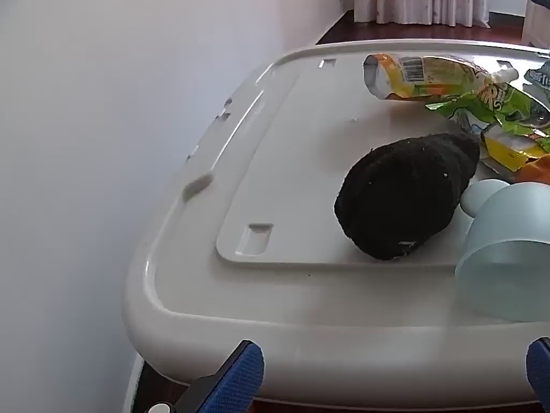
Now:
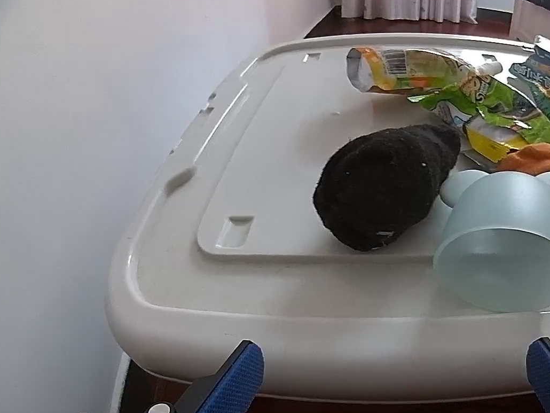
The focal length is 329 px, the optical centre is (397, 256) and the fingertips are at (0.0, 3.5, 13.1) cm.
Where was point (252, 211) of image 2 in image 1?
[272, 219]
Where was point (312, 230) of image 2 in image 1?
[334, 239]
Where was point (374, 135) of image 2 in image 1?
[395, 145]
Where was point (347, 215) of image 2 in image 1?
[369, 224]
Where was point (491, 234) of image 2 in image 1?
[511, 245]
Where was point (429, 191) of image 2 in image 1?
[450, 201]
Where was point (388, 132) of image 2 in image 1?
[409, 142]
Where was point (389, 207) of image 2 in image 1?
[410, 216]
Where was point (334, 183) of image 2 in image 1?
[356, 193]
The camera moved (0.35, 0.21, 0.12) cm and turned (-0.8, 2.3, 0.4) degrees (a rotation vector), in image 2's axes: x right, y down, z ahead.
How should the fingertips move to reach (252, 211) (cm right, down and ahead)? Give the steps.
Same point in image 1: (272, 219)
Lens distortion: too large to triangulate
Depth ≈ 19.1 cm
Right of the camera ≈ -9.1 cm
Down from the camera ≈ -2.8 cm
Offset = (right, down, depth) - fingertips = (-9.1, -2.8, 19.1) - (0.0, 3.5, 13.1) = (-9.1, -6.3, 6.0) cm
Between the fingers? no
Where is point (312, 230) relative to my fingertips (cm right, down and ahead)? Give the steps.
Same point in image 1: (334, 239)
Lens distortion: small
With the camera's turn undone = (334, 239) rotated by (0.8, -2.3, -0.4) degrees = (320, 235)
Disparity in x = 320 - 312 = 8 px, too small to triangulate
Depth ≈ 18.2 cm
Right of the camera = (x - centre x) * depth / focal length = (312 - 397) * 18.2 / 329 = -4.7 cm
Down from the camera = (y - centre y) * depth / focal length = (230 - 256) * 18.2 / 329 = -1.4 cm
Offset = (right, down, depth) - fingertips = (-4.7, -1.4, 18.2) - (0.0, 3.5, 13.1) = (-4.7, -4.9, 5.1) cm
Between the fingers? no
